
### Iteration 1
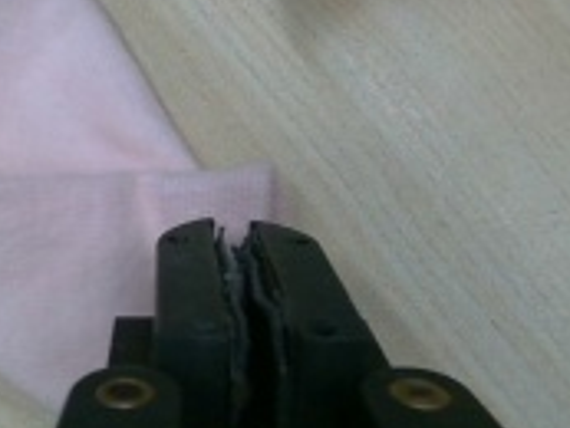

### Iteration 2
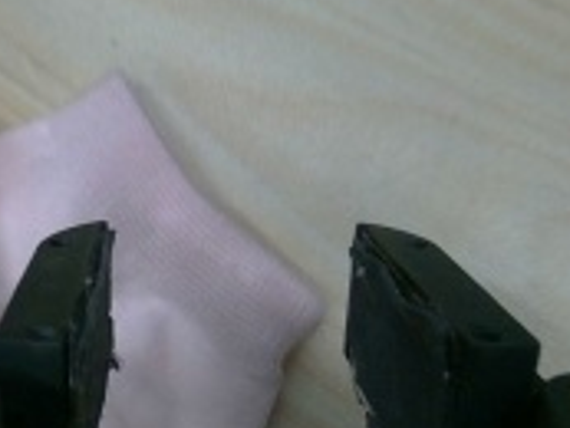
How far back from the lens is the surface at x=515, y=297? Looks like 13.9 cm.
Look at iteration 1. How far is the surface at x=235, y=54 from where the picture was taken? It's about 13.0 cm away.
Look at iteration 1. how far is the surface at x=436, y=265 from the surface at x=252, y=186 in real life Somewhere around 3.4 cm.
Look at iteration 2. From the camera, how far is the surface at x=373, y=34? Looks like 15.4 cm.
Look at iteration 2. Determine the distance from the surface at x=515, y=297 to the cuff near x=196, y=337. Around 6.0 cm, point to point.
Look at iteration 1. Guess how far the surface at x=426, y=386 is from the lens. I'd estimate 7.4 cm.
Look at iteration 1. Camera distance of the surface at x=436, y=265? The surface at x=436, y=265 sits about 12.6 cm away.
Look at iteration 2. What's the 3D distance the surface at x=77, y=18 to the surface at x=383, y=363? Roughly 10.4 cm in a straight line.
